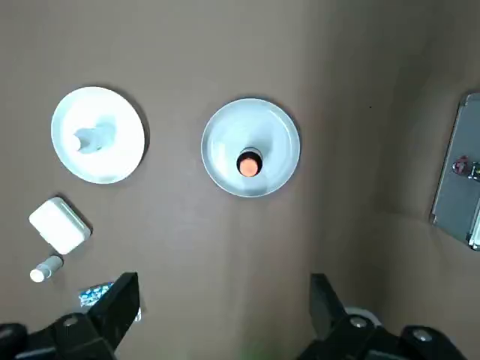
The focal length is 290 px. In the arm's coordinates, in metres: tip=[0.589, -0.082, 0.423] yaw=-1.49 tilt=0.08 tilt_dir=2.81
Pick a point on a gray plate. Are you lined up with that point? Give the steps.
Gray plate: at (278, 124)
Spot straight below the gripper: (246, 175)
Gap right in the picture ≈ 0.058 m
Gap up in the picture ≈ 0.082 m
Picture right, in the arm's axes = (cos(yaw), sin(yaw)) = (cos(-1.49), sin(-1.49)) = (0.081, -0.997)
Picture up, in the arm's axes = (-sin(yaw), cos(yaw)) = (0.997, 0.081)
Move = gap right * picture right + gap up * picture up = 0.058 * (0.081, -0.997) + 0.082 * (0.997, 0.081) = (0.086, -0.051) m
Goal = tip + move = (0.589, -0.082) + (0.086, -0.051) = (0.675, -0.133) m
Distance to move = sqrt(0.086^2 + (-0.051)^2) = 0.100 m
Lined up (within 0.02 m)? 0.100 >= 0.02, so no
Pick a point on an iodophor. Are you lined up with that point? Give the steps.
Iodophor: at (250, 163)
Spot straight below the gripper: (246, 175)
Gap right in the picture ≈ 0.007 m
Gap up in the picture ≈ 0.021 m
Picture right, in the arm's axes = (cos(yaw), sin(yaw)) = (cos(-1.49), sin(-1.49)) = (0.081, -0.997)
Picture up, in the arm's axes = (-sin(yaw), cos(yaw)) = (0.997, 0.081)
Move = gap right * picture right + gap up * picture up = 0.007 * (0.081, -0.997) + 0.021 * (0.997, 0.081) = (0.022, -0.005) m
Goal = tip + move = (0.589, -0.082) + (0.022, -0.005) = (0.611, -0.087) m
Distance to move = sqrt(0.022^2 + (-0.005)^2) = 0.023 m
Lined up (within 0.02 m)? 0.023 >= 0.02, so no
